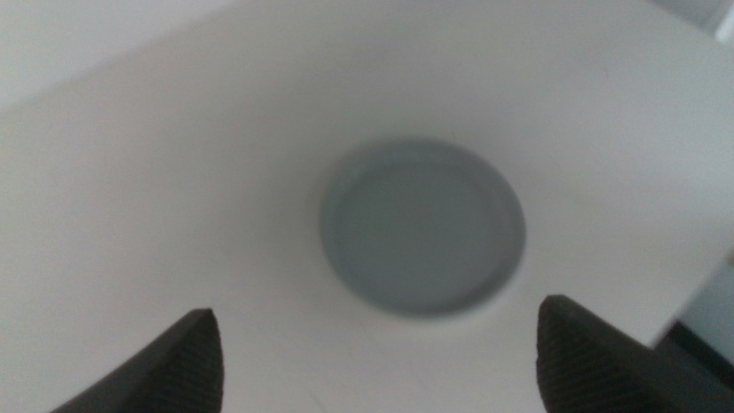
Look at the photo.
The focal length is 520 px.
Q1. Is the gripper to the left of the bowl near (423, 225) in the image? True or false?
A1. True.

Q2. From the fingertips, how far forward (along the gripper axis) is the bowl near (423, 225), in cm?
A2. ~33.0 centimeters.

